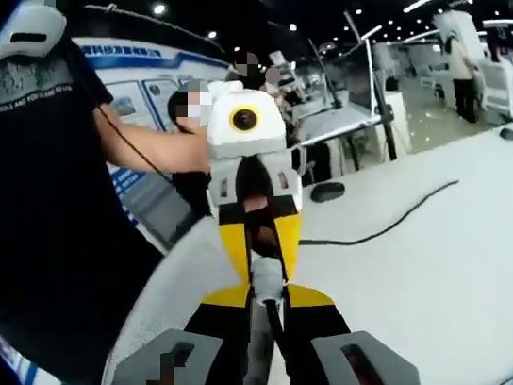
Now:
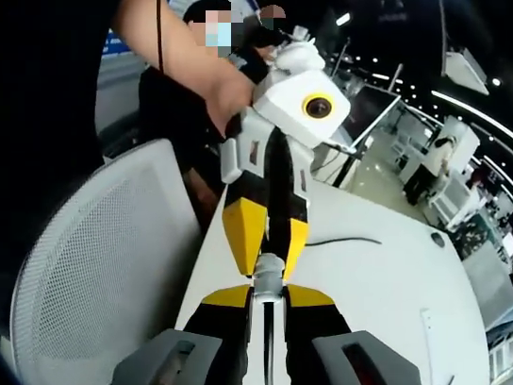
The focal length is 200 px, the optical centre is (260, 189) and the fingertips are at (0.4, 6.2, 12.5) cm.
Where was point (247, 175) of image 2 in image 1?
[222, 207]
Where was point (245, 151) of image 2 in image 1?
[216, 192]
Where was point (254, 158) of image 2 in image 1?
[224, 192]
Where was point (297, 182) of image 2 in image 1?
[276, 185]
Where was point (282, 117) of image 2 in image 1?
[232, 148]
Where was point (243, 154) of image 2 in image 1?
[215, 194]
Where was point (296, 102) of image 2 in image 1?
[228, 130]
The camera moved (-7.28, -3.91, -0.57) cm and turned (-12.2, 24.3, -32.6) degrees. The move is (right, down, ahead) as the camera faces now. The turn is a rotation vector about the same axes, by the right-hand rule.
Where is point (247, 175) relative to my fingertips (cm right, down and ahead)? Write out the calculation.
In image 1: (222, 207)
Lens distortion: small
Corrected for the turn = (222, 207) rotated by (12.2, -24.3, 32.6) degrees = (132, 109)
Parallax in x = 132 - 247 = -115 px
Pixels from centre = 132 - 260 = -128 px
Depth = (focal length · move right - pixels from centre · move ahead) / parallax = (200 · (-7.28) - (-128) · (-0.57)) / (-115) = (-1456 - 72.96) / (-115) = -1528.96 / (-115) = 13.3 cm
Right of the camera = (x - centre x) · depth / focal length = (247 - 260) · 13.3 / 200 = -0.9 cm
Down from the camera = (y - centre y) · depth / focal length = (175 - 189) · 13.3 / 200 = -0.9 cm
Offset = (right, down, depth) - fingertips = (-0.9, -0.9, 13.3) - (0.4, 6.2, 12.5) = (-1.3, -7.1, 0.8) cm
Between the fingers? no
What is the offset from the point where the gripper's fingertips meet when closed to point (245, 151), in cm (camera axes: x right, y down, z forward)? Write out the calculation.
In image 1: (216, 192)
Lens distortion: small
Corrected for the turn = (216, 192) rotated by (12.2, -24.3, 32.6) degrees = (133, 88)
Parallax in x = 133 - 245 = -112 px
Pixels from centre = 133 - 260 = -127 px
Depth = (focal length · move right - pixels from centre · move ahead) / parallax = (200 · (-7.28) - (-127) · (-0.57)) / (-112) = (-1456 - 72.39) / (-112) = -1528.39 / (-112) = 13.6 cm
Right of the camera = (x - centre x) · depth / focal length = (245 - 260) · 13.6 / 200 = -1.0 cm
Down from the camera = (y - centre y) · depth / focal length = (151 - 189) · 13.6 / 200 = -2.6 cm
Offset = (right, down, depth) - fingertips = (-1.0, -2.6, 13.6) - (0.4, 6.2, 12.5) = (-1.4, -8.8, 1.1) cm
Between the fingers? no
